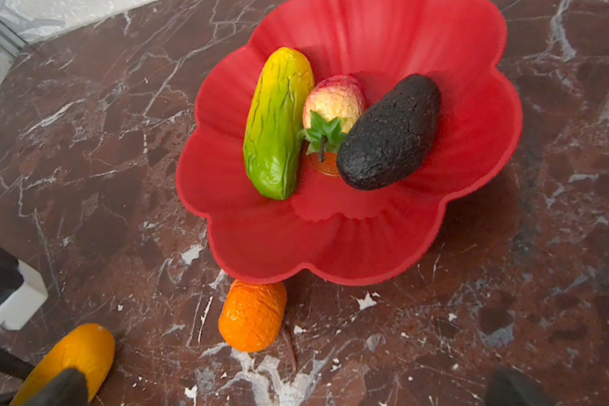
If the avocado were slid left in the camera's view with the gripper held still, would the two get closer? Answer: Yes.
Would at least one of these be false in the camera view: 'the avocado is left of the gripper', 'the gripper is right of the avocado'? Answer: Yes.
